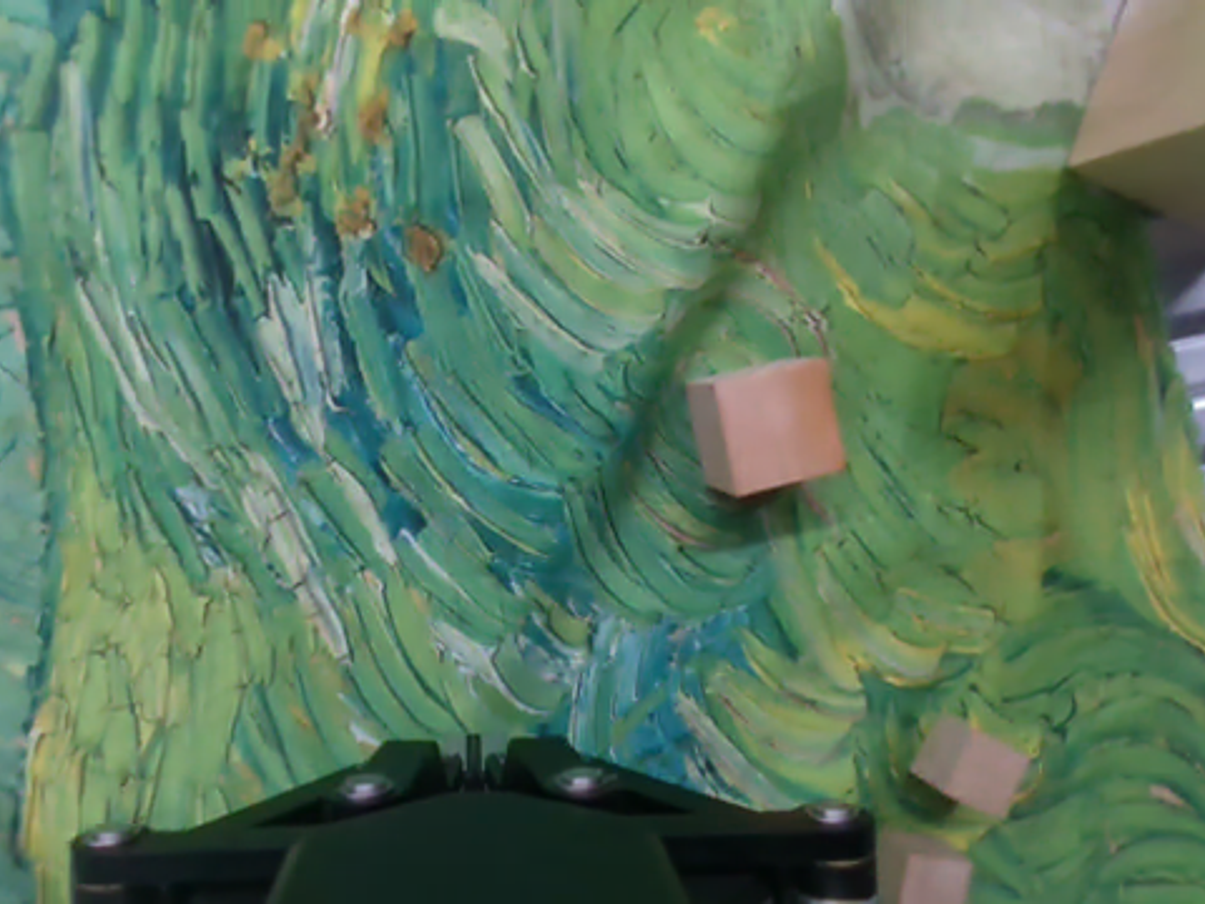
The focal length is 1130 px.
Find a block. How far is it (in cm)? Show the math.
Position in the image: (764, 413)
Opposite edges: (699, 444), (833, 412)
Span in pixels = √((833 - 699)² + (444 - 412)²) = 138 px
Physical span ≈ 3.8 cm
Distance = focal length × physical span / span in pixels = 1130 × 3.8 / 138 = 31.1 cm
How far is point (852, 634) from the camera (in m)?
0.34
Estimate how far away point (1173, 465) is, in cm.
34.9
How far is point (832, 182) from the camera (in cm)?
33.1
